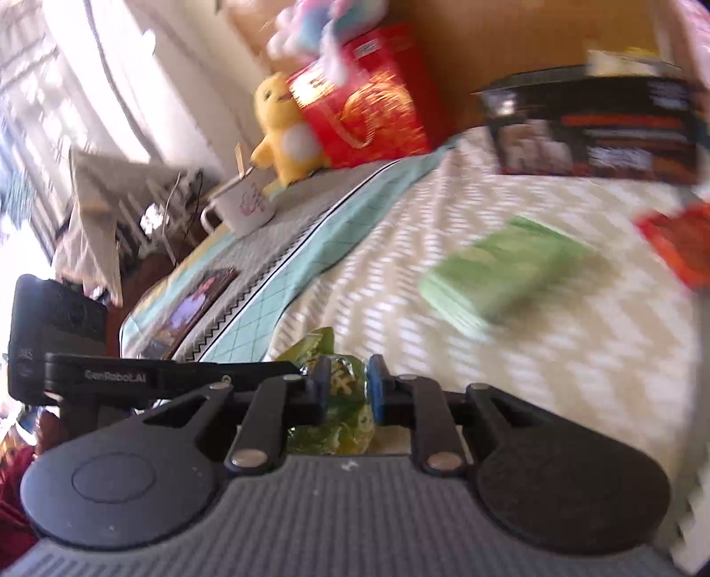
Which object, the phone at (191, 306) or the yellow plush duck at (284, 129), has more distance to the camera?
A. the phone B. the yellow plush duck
B.
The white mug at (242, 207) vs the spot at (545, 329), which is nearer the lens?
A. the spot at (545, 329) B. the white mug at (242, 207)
A.
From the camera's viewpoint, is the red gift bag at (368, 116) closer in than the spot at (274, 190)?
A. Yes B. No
A.
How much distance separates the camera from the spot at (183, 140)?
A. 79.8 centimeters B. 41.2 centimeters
A.
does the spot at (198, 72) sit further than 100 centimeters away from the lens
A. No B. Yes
A.
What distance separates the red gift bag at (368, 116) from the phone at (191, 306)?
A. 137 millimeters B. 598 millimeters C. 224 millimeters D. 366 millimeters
D.
